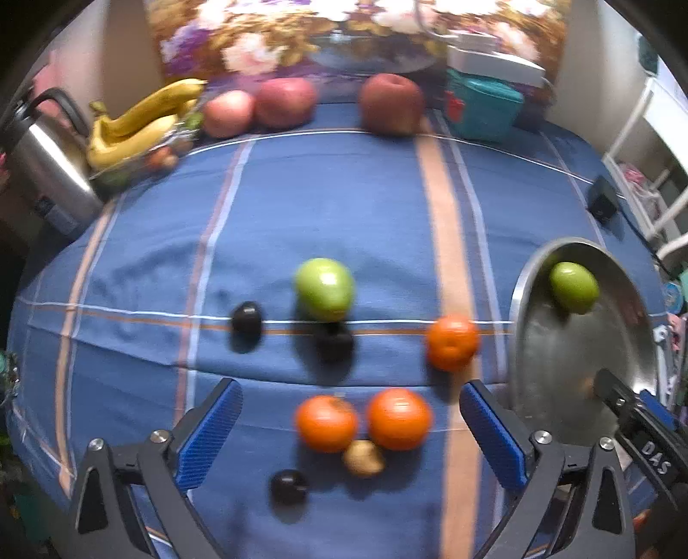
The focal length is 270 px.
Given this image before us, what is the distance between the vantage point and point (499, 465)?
6.6cm

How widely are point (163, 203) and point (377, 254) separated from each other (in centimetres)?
25.2

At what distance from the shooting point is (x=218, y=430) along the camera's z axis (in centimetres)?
8.3

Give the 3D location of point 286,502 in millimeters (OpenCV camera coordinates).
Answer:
(-39, 125, 128)

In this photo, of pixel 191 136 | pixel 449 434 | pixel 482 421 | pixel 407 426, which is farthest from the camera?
pixel 191 136

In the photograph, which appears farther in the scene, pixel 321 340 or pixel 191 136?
pixel 191 136

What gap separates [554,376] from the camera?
0.163 meters

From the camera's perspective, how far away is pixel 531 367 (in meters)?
0.166

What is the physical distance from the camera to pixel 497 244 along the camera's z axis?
7.90 inches

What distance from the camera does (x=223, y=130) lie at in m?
0.253

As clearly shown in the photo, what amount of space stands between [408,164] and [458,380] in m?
0.203

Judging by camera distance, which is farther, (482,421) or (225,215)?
(225,215)

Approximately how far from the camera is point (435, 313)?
182mm

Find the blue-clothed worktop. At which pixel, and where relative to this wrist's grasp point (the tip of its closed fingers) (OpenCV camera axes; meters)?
(344, 207), offset (-0.003, -0.117, 0.085)

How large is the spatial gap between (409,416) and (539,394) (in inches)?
4.76

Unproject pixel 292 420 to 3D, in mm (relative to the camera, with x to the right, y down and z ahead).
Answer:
(-37, 79, 161)

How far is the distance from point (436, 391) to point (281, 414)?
0.106m

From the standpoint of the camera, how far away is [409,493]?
14.0 cm
